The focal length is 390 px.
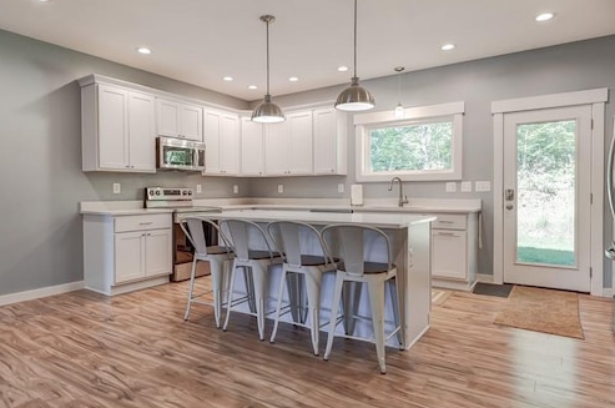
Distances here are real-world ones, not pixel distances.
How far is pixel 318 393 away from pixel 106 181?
3.73 metres

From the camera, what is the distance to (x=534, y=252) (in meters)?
4.45

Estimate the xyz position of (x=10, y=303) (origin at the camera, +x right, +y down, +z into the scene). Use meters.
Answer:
(-2.95, 0.99, 3.76)

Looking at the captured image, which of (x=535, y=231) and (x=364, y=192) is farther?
(x=364, y=192)

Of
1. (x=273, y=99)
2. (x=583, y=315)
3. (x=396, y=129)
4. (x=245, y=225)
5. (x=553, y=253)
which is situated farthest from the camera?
(x=273, y=99)

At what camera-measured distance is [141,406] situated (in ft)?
6.62

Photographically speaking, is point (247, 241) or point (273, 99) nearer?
point (247, 241)

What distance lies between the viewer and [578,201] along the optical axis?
4.20 metres

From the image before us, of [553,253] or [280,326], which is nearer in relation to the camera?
[280,326]

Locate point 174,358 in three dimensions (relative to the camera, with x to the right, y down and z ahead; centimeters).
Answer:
(-90, 104, 259)

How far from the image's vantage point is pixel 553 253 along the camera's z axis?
4351mm

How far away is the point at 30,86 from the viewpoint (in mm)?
3896

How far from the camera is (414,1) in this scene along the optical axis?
320cm

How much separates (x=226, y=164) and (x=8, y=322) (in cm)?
339

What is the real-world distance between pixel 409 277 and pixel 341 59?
9.63ft

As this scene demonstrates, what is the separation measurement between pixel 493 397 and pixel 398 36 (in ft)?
10.8

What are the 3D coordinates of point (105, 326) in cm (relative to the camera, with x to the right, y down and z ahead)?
(-169, 102, 319)

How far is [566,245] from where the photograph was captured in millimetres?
4286

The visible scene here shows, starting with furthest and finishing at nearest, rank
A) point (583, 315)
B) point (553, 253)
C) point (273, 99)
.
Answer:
1. point (273, 99)
2. point (553, 253)
3. point (583, 315)

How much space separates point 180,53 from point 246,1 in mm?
1504

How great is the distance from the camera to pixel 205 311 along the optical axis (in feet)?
11.8

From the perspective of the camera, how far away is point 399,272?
2704 millimetres

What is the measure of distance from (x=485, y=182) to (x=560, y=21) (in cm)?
179
